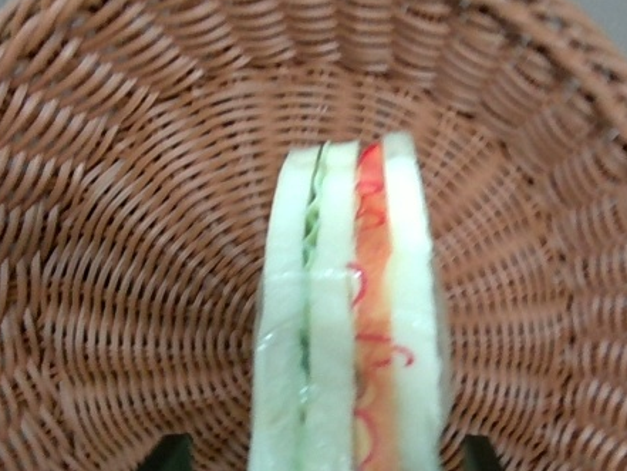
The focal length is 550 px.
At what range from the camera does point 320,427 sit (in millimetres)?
130

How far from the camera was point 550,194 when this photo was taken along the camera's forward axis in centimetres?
21.0

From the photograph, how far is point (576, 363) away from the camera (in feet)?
0.703

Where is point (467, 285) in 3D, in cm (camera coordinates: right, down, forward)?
(6.3, 2.0, 22.1)

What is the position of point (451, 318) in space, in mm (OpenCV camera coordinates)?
(57, 34, 221)

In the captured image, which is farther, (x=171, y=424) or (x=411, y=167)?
(x=171, y=424)

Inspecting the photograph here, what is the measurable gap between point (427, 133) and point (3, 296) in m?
0.177

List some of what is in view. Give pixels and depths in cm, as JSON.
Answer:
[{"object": "sandwich", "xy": [347, 352], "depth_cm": 14.1}, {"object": "basket", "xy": [98, 253], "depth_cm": 23.3}]

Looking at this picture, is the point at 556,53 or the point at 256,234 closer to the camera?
the point at 556,53

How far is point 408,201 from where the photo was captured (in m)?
0.171

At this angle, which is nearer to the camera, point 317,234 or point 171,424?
point 317,234

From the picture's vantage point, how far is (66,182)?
227mm

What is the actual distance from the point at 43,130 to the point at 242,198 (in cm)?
7.3

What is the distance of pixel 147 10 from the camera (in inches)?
7.66

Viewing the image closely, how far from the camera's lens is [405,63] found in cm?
21.1

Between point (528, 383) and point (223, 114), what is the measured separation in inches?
6.53

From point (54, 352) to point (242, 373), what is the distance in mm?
77

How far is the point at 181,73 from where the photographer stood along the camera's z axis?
219mm
